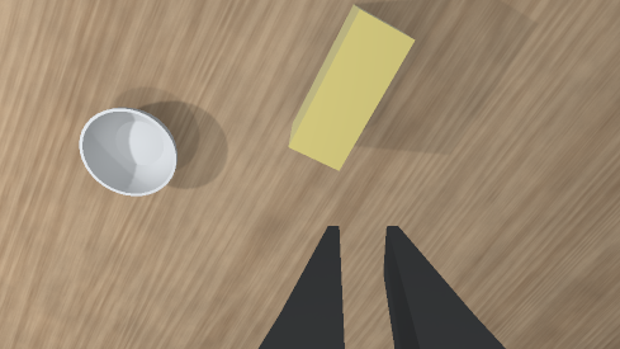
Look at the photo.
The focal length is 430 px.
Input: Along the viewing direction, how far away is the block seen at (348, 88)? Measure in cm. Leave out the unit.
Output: 36.2
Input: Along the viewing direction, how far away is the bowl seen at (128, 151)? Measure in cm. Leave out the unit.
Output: 46.2
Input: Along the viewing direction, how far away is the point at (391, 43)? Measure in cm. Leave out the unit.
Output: 34.6
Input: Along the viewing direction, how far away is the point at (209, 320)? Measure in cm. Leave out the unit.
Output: 56.4
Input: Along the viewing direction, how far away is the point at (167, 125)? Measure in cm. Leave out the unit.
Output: 45.2
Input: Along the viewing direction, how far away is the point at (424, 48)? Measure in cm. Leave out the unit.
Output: 41.3
